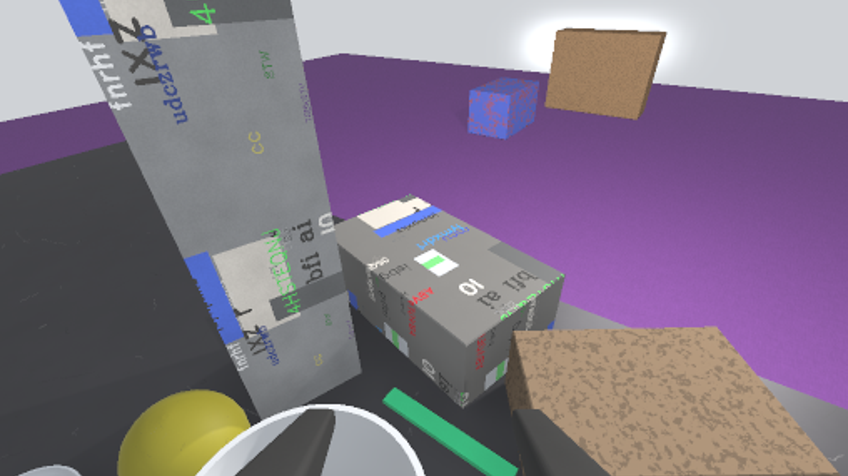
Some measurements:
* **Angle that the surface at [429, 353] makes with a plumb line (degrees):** 0
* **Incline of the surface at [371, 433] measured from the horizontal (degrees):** 87
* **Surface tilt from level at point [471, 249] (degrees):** 0
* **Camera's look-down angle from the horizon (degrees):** 32
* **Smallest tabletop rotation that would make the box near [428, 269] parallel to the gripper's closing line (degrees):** 49
